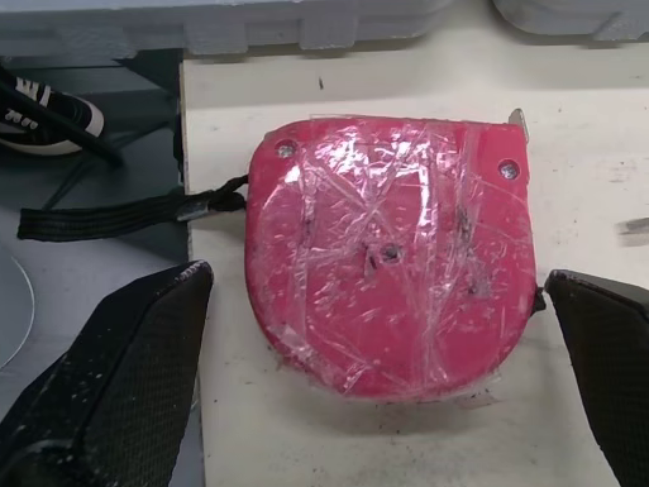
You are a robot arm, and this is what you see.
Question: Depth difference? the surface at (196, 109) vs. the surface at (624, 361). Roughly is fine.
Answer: roughly 4 centimeters

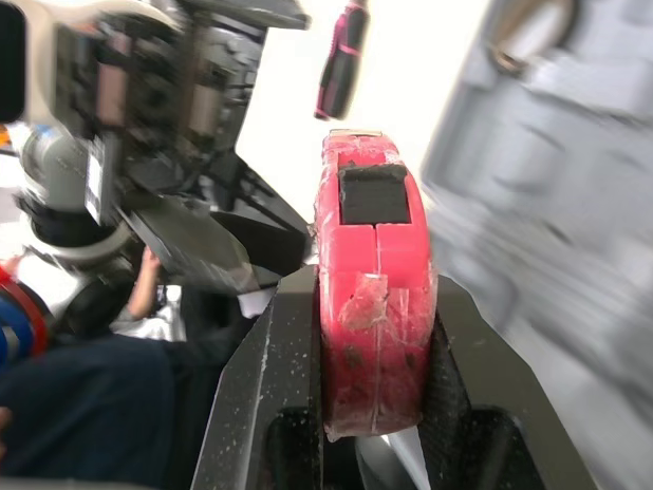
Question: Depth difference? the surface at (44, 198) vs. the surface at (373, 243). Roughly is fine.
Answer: roughly 19 centimeters

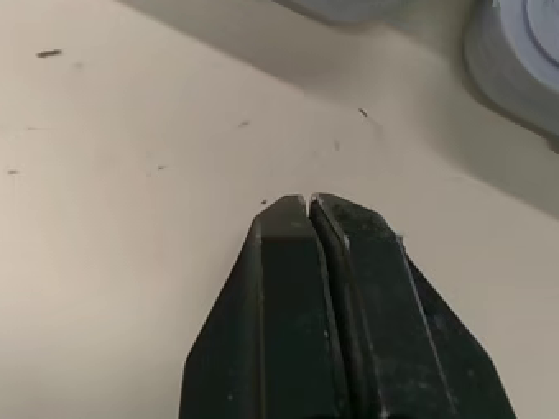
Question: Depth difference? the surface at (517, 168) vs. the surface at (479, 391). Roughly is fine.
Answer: roughly 5 centimeters

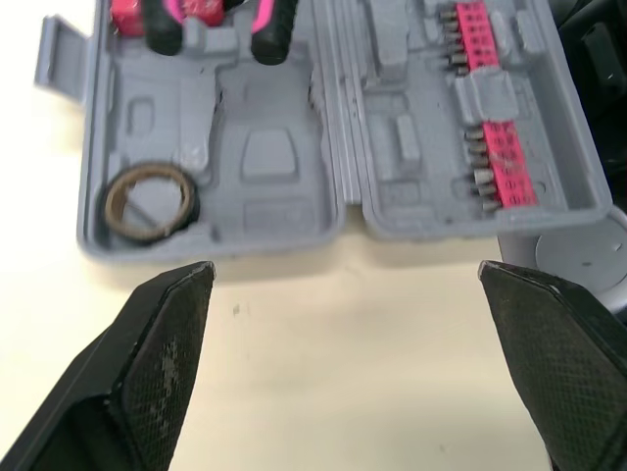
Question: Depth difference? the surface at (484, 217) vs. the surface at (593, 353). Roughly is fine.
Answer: roughly 13 centimeters

